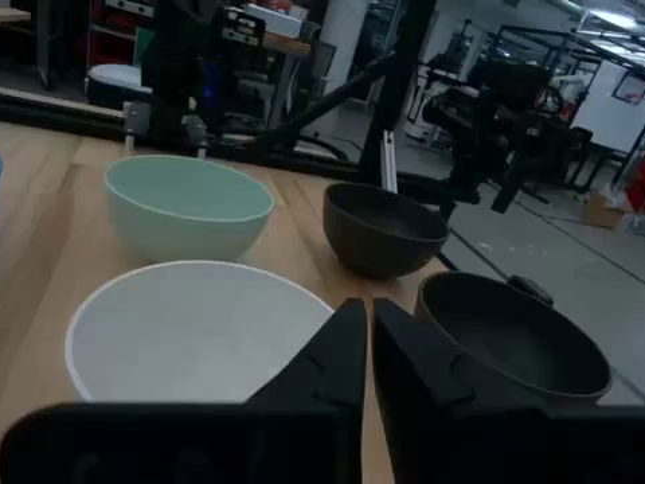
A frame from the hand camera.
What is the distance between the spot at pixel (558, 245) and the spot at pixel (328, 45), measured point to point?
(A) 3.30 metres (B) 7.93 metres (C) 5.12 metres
(A) 3.30 metres
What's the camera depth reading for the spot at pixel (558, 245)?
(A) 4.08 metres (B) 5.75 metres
(A) 4.08 metres
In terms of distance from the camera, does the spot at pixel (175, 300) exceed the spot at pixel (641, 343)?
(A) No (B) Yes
(A) No
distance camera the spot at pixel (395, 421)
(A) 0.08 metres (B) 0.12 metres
(A) 0.08 metres
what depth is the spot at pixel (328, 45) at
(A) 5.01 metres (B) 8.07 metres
(A) 5.01 metres
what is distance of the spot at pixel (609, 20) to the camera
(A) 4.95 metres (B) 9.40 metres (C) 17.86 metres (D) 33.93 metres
(A) 4.95 metres
